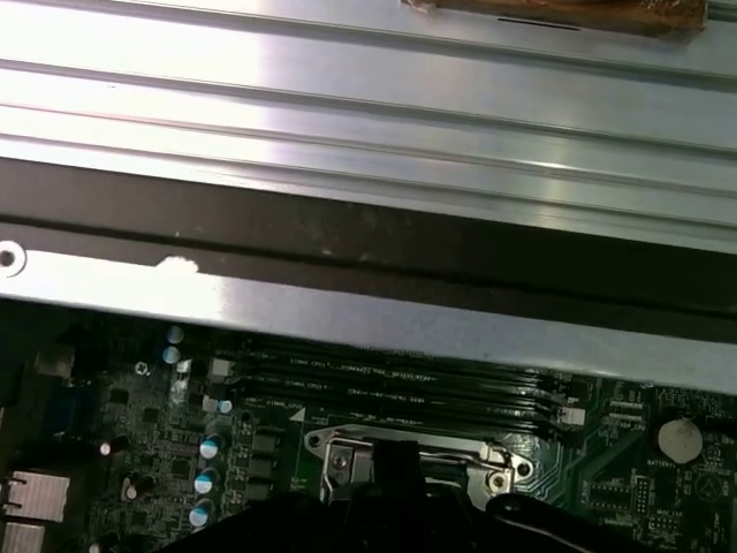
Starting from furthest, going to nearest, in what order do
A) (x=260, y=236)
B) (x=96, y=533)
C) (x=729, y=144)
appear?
(x=729, y=144) > (x=96, y=533) > (x=260, y=236)

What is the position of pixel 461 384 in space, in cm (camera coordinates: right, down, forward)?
(4.2, 4.6, 20.6)

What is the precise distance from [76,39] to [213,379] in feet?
0.640

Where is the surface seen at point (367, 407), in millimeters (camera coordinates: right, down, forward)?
(0, 56, 206)

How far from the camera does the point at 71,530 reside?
0.192 m

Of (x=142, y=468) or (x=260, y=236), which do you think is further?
(x=142, y=468)

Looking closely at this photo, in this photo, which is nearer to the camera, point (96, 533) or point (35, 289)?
point (35, 289)

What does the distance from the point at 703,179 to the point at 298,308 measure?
26.6 centimetres

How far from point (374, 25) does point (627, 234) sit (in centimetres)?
17.4

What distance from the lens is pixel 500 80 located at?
242 millimetres

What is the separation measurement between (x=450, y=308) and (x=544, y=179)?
0.208 metres

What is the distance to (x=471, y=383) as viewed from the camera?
0.206 meters

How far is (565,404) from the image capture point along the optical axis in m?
0.194

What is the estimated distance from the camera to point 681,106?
0.791ft

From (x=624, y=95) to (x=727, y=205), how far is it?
0.081 meters

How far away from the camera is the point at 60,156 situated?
0.235 metres

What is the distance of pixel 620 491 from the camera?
0.205 m

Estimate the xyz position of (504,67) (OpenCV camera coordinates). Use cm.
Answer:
(7.4, -11.5, 24.3)

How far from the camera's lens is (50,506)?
0.573 feet

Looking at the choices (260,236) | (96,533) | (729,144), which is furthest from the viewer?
(729,144)

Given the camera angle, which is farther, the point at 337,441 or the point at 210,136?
the point at 210,136

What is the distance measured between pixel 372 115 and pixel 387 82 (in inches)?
0.76

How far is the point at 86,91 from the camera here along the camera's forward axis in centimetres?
23.9
